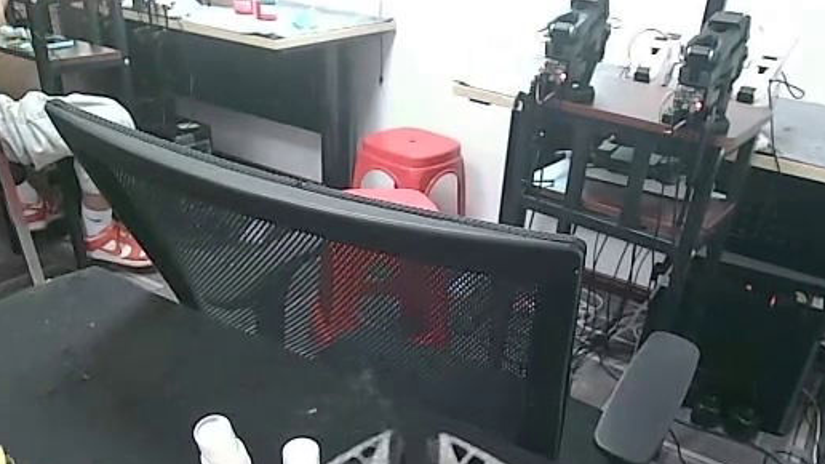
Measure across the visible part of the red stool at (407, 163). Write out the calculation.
Actual span ≈ 28.8 cm
Edges: (360, 151), (464, 178)
Apparent span = √((464 − 360)² + (178 − 151)²) = 107 px
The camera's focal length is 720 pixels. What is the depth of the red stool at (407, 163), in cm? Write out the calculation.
Depth = focal length × actual span / apparent span = 720 × 28.8 / 107 = 193.8 cm
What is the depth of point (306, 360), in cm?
62.3
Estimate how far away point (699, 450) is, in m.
1.475
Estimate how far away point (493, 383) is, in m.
0.533
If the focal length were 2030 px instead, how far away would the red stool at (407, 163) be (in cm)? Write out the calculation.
Depth = focal length × actual span / apparent span = 2030 × 28.8 / 107 = 546.4 cm
